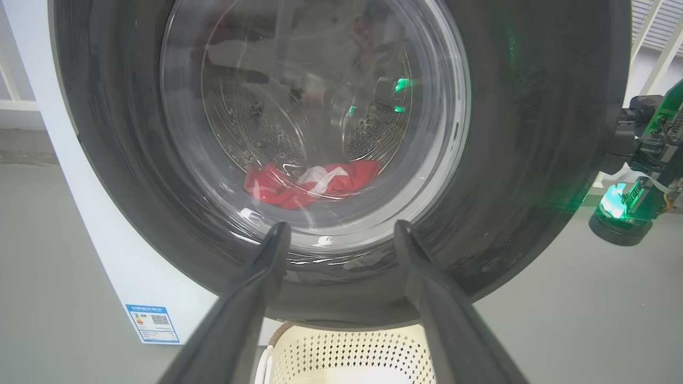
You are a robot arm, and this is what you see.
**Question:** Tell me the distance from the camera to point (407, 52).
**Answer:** Looks like 29.5cm.

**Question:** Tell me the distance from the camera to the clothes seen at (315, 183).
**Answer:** Looks like 41.5cm.

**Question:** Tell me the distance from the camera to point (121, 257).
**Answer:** Looks like 37.3cm.

